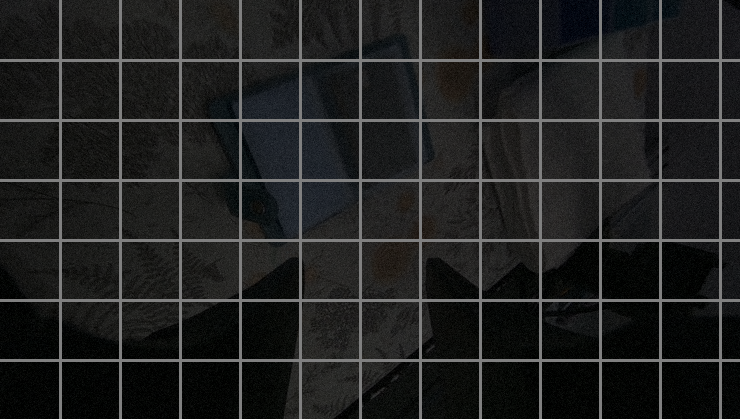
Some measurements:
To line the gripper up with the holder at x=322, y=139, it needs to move 0.031 meters left.
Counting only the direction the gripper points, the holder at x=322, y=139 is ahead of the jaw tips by 0.123 meters.
